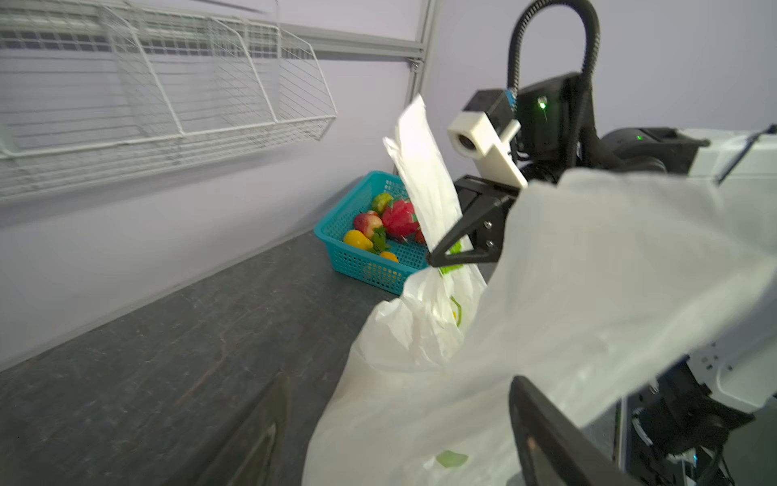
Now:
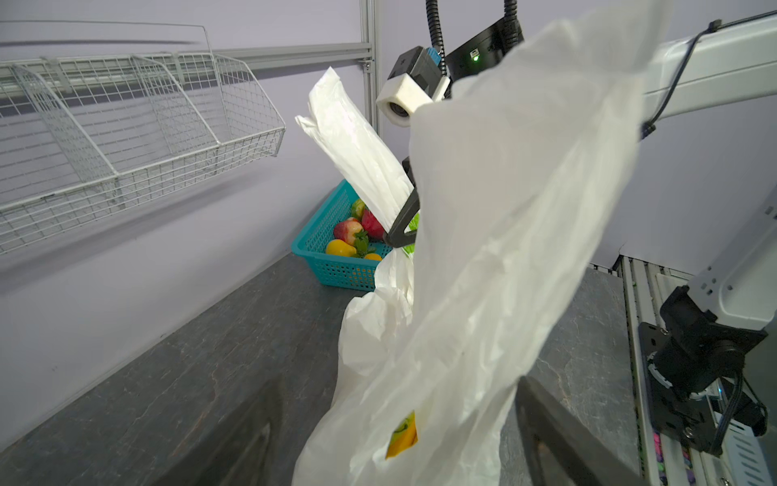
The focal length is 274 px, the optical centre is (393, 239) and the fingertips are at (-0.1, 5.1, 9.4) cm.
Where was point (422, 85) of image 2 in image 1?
[495, 125]
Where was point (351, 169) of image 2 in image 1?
[417, 192]
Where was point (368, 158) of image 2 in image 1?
[434, 185]
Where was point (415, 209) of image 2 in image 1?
[459, 236]
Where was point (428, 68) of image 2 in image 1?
[504, 111]
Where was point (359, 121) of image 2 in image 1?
[434, 151]
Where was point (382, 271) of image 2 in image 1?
[413, 283]
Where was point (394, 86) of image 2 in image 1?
[470, 121]
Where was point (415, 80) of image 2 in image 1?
[491, 120]
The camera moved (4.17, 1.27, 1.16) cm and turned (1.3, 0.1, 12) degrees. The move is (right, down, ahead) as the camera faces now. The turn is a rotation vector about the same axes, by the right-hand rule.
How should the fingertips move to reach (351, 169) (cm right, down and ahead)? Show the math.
Match in image 1: (417, 192)
Lens distortion: small
With the camera's turn undone = (417, 192) rotated by (-1.3, -0.1, -12) degrees = (407, 194)
Disparity in x = 407 - 351 = 56 px
Pixels from centre = 407 - 393 = 14 px
Depth = (focal length * move right - pixels from centre * move ahead) / disparity = (274 * 4.17 - 14 * 1.16) / 56 = (1142.58 - 16.24) / 56 = 1126.34 / 56 = 20.1 cm
Right of the camera ~ -3.0 cm
Down from the camera ~ -4.8 cm
Offset = (right, down, depth) - fingertips = (-3.0, -4.8, 20.1) - (-0.1, 5.1, 9.4) = (-2.9, -9.9, 10.7) cm
Would the fingertips close on that exact spot? no
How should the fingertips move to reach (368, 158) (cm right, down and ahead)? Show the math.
Match in image 1: (434, 185)
Lens distortion: small
With the camera's turn undone = (434, 185) rotated by (-1.3, -0.1, -12) degrees = (422, 184)
Disparity in x = 422 - 368 = 54 px
Pixels from centre = 422 - 393 = 29 px
Depth = (focal length * move right - pixels from centre * move ahead) / disparity = (274 * 4.17 - 29 * 1.16) / 54 = (1142.58 - 33.64) / 54 = 1108.94 / 54 = 20.5 cm
Right of the camera ~ -1.8 cm
Down from the camera ~ -5.7 cm
Offset = (right, down, depth) - fingertips = (-1.8, -5.7, 20.5) - (-0.1, 5.1, 9.4) = (-1.7, -10.8, 11.1) cm
Would the fingertips close on that exact spot? no
